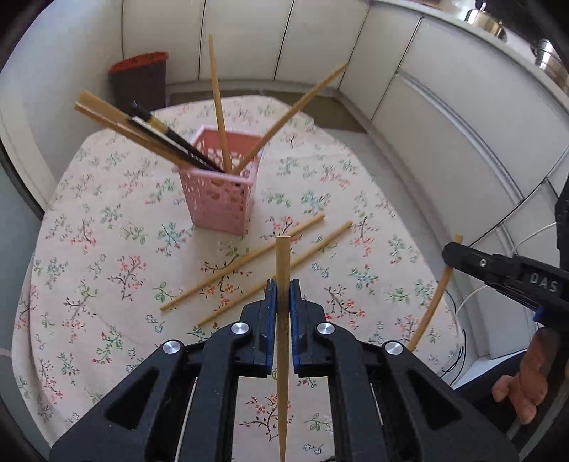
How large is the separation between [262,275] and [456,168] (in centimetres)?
74.9

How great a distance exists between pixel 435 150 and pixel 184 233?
845 mm

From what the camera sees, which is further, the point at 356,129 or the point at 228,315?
the point at 356,129

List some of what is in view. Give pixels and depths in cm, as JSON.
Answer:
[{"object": "pink perforated basket", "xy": [217, 198], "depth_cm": 23.1}, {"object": "floral tablecloth", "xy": [107, 248], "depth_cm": 21.1}]

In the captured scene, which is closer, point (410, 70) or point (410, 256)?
point (410, 256)

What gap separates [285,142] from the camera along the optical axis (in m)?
0.386

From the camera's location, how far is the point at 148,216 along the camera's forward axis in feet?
0.816

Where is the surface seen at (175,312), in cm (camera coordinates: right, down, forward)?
(-11.4, 8.4, 19.8)

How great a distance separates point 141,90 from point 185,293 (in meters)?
0.872

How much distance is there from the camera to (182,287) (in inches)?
8.44

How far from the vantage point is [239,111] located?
0.405 meters

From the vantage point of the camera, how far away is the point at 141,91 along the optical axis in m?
0.597

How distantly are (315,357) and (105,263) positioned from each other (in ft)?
0.877

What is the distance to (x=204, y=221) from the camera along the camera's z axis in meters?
0.256

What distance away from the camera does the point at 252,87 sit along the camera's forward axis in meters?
1.025

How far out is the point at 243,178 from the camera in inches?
8.04

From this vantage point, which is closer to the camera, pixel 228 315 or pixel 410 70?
pixel 228 315

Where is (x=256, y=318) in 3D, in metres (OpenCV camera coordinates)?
(-0.012, 0.037, 0.088)
